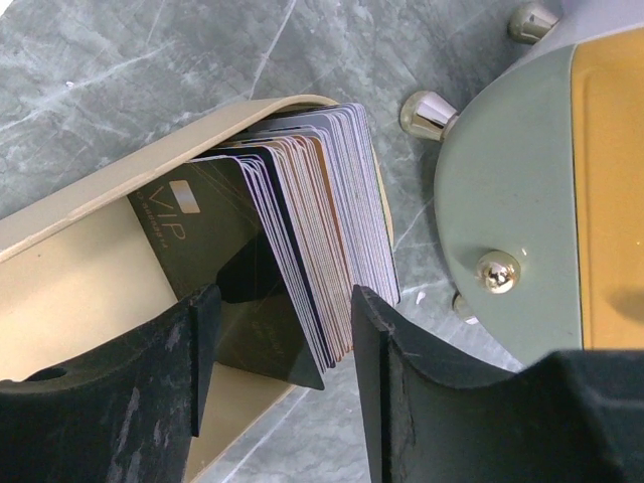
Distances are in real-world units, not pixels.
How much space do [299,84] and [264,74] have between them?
1.9 centimetres

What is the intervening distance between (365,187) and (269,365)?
0.249ft

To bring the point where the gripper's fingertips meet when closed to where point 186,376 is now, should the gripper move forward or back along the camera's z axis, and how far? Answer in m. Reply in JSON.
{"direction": "back", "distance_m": 0.045}

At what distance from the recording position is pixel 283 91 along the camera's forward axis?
0.631 ft

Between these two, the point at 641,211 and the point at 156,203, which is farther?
the point at 641,211

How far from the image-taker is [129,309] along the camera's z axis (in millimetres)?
165

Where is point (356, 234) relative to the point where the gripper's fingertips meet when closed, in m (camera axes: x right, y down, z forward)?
(0.025, -0.020, 0.007)

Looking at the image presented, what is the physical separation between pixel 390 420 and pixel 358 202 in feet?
0.283

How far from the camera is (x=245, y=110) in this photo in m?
0.148

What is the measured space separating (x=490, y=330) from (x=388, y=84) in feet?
0.548

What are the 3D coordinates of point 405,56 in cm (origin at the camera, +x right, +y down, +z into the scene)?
(4.5, -10.1, 24.0)

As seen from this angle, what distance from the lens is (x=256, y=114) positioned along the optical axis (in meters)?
0.136

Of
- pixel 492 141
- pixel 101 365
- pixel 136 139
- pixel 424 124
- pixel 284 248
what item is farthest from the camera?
pixel 424 124

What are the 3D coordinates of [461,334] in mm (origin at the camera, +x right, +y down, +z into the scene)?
(110, 73, 351)

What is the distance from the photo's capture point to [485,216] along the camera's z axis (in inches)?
8.97

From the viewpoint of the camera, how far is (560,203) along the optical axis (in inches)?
7.58

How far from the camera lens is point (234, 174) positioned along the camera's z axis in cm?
12.2

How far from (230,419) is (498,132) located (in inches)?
6.36

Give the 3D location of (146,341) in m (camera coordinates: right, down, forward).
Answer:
(-0.038, 0.021, 0.091)

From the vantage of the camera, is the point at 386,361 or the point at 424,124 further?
the point at 424,124

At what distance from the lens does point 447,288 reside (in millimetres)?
321

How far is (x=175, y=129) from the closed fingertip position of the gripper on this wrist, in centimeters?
7.6

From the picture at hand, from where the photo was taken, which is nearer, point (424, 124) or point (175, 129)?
point (175, 129)

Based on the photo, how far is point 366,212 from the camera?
0.518 feet

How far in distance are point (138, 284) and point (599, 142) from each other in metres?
0.182

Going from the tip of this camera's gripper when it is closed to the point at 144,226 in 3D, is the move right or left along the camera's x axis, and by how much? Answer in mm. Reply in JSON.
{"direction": "left", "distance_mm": 54}

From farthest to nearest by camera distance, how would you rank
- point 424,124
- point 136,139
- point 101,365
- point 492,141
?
1. point 424,124
2. point 492,141
3. point 136,139
4. point 101,365
